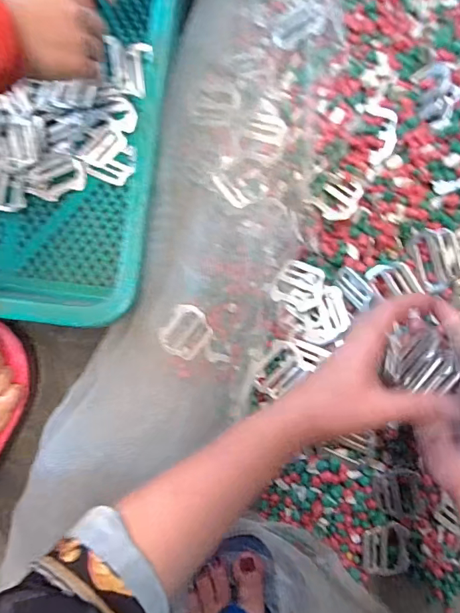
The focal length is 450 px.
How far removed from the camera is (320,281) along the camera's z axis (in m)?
0.455

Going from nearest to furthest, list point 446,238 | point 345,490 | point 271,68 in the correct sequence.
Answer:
point 446,238
point 345,490
point 271,68

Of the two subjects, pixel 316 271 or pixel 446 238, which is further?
pixel 316 271

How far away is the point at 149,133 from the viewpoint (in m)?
0.402

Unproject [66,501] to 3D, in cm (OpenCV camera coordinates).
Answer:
(-14.2, 17.3, 39.8)

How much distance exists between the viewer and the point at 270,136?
46.6 centimetres

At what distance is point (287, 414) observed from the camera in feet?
1.021

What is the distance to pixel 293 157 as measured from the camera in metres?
0.454

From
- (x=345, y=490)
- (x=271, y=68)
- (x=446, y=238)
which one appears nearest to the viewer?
(x=446, y=238)

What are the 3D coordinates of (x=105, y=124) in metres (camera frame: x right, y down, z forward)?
(-0.133, -0.198, 0.525)

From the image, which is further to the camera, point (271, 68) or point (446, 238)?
point (271, 68)

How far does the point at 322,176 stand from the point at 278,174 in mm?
49

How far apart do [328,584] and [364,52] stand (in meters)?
0.528

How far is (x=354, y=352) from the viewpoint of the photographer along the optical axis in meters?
0.321

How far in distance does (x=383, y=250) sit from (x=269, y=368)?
16.7 cm

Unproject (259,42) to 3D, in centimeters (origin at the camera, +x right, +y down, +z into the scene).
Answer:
(3.6, -28.9, 51.3)

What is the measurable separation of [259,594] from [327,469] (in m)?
0.145

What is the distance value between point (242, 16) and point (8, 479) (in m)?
0.575

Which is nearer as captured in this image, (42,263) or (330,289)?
(330,289)

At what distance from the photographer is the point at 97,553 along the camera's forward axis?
26.5cm

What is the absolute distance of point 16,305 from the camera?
400 mm

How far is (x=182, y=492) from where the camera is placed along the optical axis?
288mm

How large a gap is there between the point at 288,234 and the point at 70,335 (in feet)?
0.873
